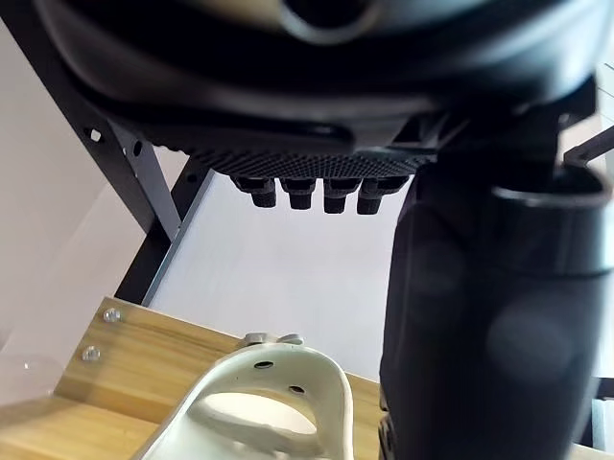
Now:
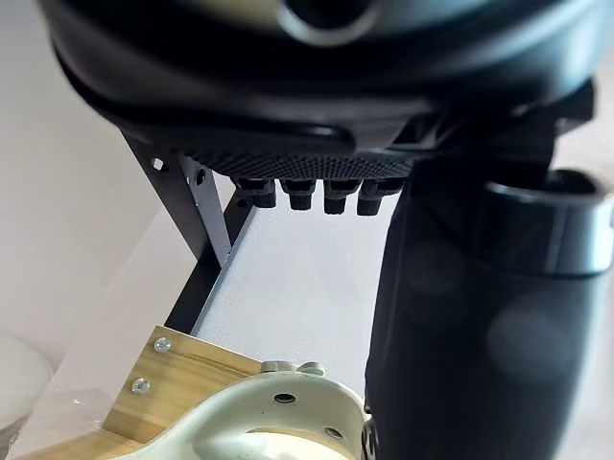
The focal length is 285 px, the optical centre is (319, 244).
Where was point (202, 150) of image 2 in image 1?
on the gripper
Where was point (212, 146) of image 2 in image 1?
on the gripper
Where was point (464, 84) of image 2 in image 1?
on the gripper
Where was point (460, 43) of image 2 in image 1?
on the gripper
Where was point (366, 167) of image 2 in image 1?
on the gripper
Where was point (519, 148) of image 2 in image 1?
on the gripper
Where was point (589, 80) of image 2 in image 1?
on the gripper
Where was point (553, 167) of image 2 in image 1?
on the gripper
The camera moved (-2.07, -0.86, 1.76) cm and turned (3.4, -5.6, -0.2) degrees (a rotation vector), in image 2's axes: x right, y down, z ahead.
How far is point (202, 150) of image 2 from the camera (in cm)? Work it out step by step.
Match in image 1: it moves with the camera, so can't triangulate
Depth ≈ 6.4 cm
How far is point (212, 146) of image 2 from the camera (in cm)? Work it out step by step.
Match in image 1: it moves with the camera, so can't triangulate
Depth ≈ 6.3 cm
